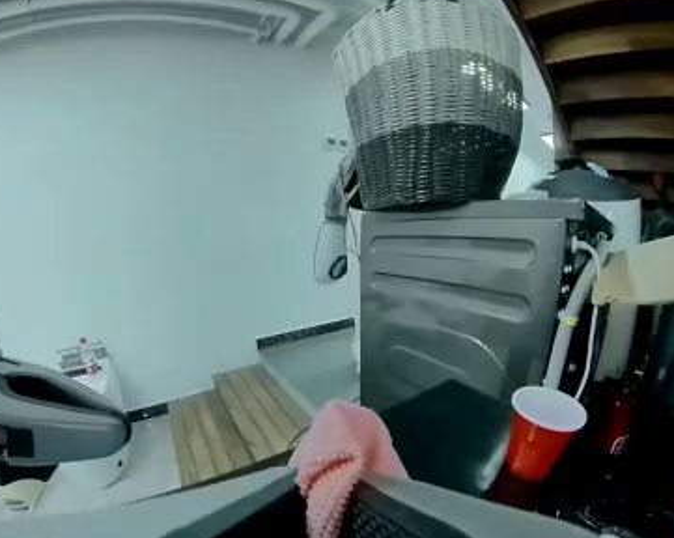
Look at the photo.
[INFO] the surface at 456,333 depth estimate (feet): 1.8
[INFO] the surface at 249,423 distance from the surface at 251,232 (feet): 3.9
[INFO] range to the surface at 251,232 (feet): 6.1
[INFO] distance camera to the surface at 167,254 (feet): 5.1
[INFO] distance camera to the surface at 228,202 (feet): 5.7
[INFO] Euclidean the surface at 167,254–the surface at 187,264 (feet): 0.4
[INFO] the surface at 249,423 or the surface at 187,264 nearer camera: surface at 249,423
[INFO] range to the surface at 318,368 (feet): 5.4
